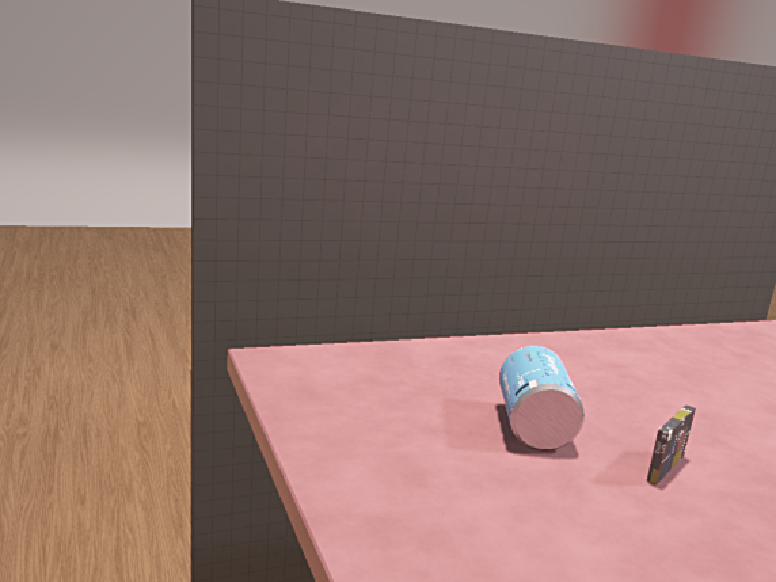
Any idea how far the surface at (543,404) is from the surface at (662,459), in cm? 12 centimeters.
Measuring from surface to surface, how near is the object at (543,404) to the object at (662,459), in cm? 7 centimeters.
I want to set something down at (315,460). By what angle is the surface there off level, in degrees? 0°.
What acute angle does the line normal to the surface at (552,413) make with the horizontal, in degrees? 0°.
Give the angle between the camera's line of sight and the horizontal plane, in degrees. 18°.
